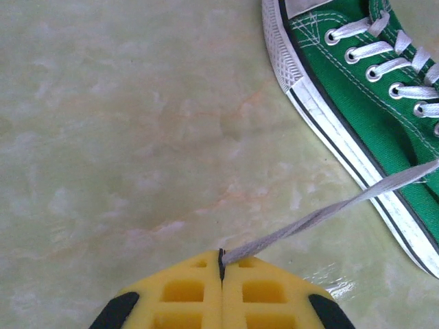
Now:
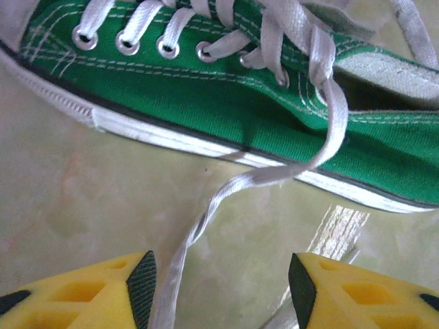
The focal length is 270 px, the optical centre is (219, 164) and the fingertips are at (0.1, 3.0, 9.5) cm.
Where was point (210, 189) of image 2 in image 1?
[321, 172]
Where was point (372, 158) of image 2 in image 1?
out of view
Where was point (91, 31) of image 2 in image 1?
[338, 37]
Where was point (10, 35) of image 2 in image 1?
[295, 9]
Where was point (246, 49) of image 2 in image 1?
[428, 100]
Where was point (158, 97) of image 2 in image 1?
[347, 97]
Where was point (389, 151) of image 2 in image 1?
out of view
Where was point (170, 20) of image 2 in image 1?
[391, 59]
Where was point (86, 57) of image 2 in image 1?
[323, 47]
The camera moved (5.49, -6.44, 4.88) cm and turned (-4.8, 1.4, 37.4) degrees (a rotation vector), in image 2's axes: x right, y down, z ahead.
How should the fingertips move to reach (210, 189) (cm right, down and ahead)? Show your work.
Match in image 1: (321, 172)
Lens distortion: small
Corrected for the turn = (321, 172) rotated by (4.8, -1.4, -37.4) degrees = (292, 89)
Disparity in y = 89 - 189 = -100 px
Pixels from centre = 89 - 164 = -75 px
Depth = (focal length * move down - pixels from centre * move ahead) / disparity = (270 * (-6.44) - (-75) * 4.88) / (-100) = (-1738.8 - (-366)) / (-100) = -1372.8 / (-100) = 13.7 cm
Right of the camera = (x - centre x) * depth / focal length = (210 - 219) * 13.7 / 270 = -0.5 cm
Down from the camera = (y - centre y) * depth / focal length = (189 - 164) * 13.7 / 270 = 1.3 cm
From the fingertips = (right, down, depth) - fingertips = (-0.5, 1.3, 13.7) - (0.1, 3.0, 9.5) = (-0.6, -1.7, 4.2) cm
Between the fingers? no
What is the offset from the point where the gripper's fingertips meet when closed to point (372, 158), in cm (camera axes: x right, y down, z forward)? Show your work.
Match in image 1: out of view, so can't triangulate
Estimated depth: about 11.4 cm
Right of the camera = (x - centre x) * depth / focal length = (372 - 219) * 11.4 / 270 = 6.5 cm
Down from the camera = (y - centre y) * depth / focal length = (158 - 164) * 11.4 / 270 = -0.3 cm
From the fingertips = (right, down, depth) - fingertips = (6.5, -0.3, 11.4) - (0.1, 3.0, 9.5) = (6.4, -3.3, 1.9) cm
Between the fingers? no
